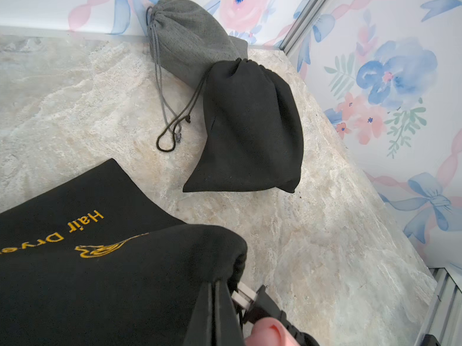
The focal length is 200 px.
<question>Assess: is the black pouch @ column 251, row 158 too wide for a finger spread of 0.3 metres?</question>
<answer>nope</answer>
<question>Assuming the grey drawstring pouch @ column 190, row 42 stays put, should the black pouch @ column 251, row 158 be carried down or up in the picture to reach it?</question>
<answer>up</answer>
